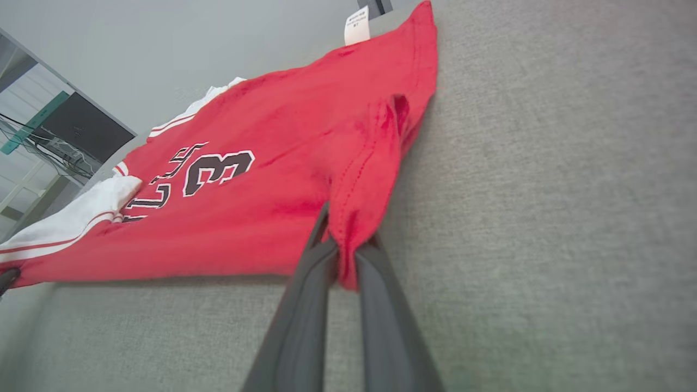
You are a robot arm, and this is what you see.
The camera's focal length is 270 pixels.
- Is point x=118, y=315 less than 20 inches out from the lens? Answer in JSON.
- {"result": true}
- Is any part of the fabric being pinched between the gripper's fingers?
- Yes, a fold of it is.
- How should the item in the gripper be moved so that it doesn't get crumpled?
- Hold it at two corners and lift slowly, keeping it spread out.
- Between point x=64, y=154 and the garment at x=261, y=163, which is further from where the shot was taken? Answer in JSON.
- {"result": "point x=64, y=154"}
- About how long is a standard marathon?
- About 42 kilometres, or 26 miles.
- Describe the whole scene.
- A red jersey with white trim and black lettering lies on a grey surface, with part of it bunched up between the dark fingers of a gripper. Another dark tip touches the cloth at the left edge. Behind it, at the upper left, are a dark panel, some cables and pale shelving or framework.
